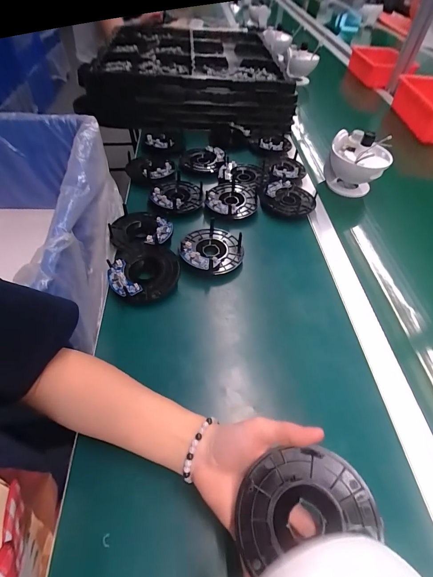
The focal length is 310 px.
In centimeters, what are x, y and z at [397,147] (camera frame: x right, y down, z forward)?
(52.6, -41.0, 89.2)

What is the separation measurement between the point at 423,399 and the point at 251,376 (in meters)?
0.23

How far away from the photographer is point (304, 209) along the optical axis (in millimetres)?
575

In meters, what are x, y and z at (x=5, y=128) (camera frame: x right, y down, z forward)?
(-0.364, -0.276, 0.529)

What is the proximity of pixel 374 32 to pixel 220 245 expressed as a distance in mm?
2051

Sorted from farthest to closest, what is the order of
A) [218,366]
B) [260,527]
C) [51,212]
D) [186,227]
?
[51,212]
[186,227]
[218,366]
[260,527]

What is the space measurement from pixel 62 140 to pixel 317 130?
103.7 cm

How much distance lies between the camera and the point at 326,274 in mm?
472

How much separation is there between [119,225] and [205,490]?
1.354ft

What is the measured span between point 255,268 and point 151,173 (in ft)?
0.97

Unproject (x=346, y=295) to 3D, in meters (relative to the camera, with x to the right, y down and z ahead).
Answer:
(0.272, 0.014, 0.643)

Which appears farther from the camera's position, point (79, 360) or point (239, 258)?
point (239, 258)

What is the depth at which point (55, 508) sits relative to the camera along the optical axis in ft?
0.89

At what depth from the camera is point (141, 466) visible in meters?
0.31

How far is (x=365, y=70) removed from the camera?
1.06m

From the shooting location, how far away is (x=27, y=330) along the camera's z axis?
275mm

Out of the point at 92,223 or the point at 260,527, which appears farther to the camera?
the point at 92,223

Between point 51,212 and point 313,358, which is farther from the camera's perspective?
point 51,212

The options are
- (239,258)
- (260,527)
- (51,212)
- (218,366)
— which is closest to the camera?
(260,527)

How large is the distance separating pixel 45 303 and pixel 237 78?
0.79 meters

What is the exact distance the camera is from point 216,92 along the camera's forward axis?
0.74 m

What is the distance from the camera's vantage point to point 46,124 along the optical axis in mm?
532

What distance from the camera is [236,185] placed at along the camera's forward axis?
2.006ft
